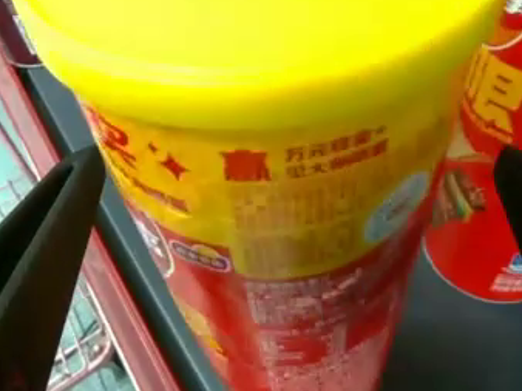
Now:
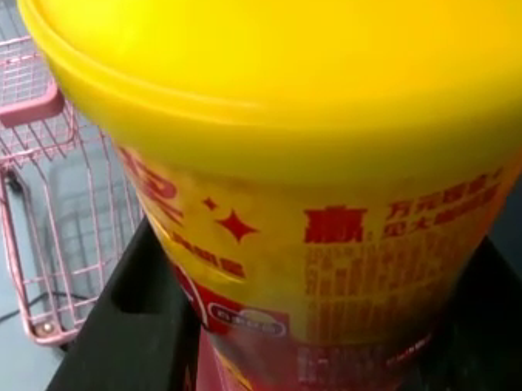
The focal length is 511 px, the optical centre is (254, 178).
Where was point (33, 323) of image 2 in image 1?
out of view
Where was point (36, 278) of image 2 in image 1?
out of view
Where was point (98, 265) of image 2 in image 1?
hidden
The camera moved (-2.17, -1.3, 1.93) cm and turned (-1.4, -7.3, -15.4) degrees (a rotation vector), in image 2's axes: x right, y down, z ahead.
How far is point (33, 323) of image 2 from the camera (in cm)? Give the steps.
Same point in image 1: out of view, so can't triangulate
Depth ~ 117.3 cm
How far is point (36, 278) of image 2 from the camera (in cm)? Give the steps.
Same point in image 1: out of view, so can't triangulate
Depth ~ 126.4 cm
